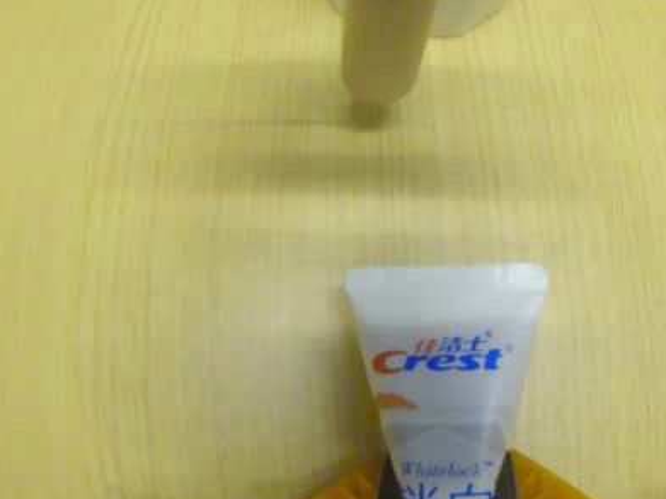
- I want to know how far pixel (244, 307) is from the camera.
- approximately 6.2 in
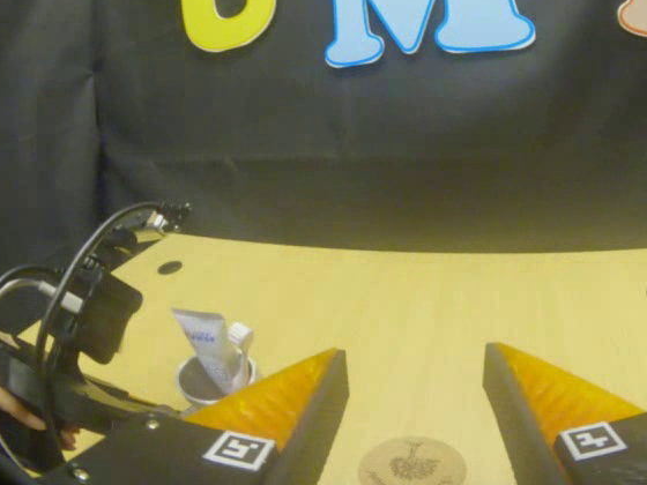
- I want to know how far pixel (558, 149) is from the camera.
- approximately 17.7 in
